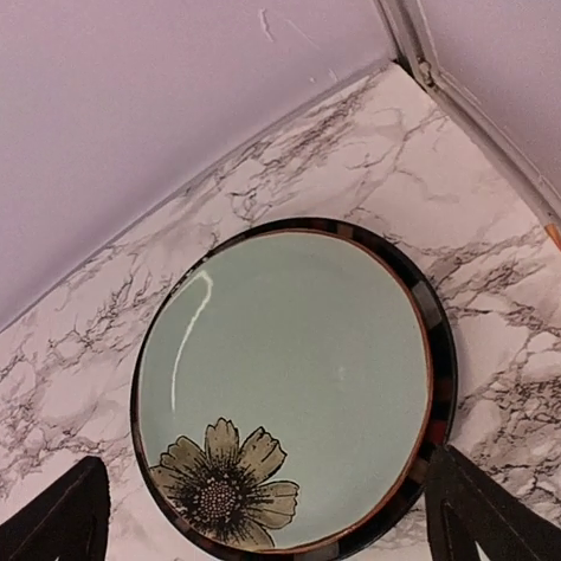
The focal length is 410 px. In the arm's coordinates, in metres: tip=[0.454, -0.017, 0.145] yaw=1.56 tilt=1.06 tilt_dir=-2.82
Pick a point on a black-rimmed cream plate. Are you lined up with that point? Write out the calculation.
Black-rimmed cream plate: at (284, 386)
Going straight down, the gripper lands at: (378, 476)
Error right in the picture: about -0.057 m
Error up in the picture: about 0.058 m
Picture right, in the arm's axes = (cos(yaw), sin(yaw)) = (cos(1.56), sin(1.56)) = (0.011, 1.000)
Picture up, in the arm's axes = (-sin(yaw), cos(yaw)) = (-1.000, 0.011)
Move = error right * picture right + error up * picture up = -0.057 * (0.011, 1.000) + 0.058 * (-1.000, 0.011) = (-0.059, -0.056) m
Target = tip + move = (0.454, -0.017) + (-0.059, -0.056) = (0.395, -0.073) m
Length of the move = sqrt((-0.059)^2 + (-0.056)^2) = 0.081 m
Lined up (within 0.02 m)? 0.081 >= 0.02, so no
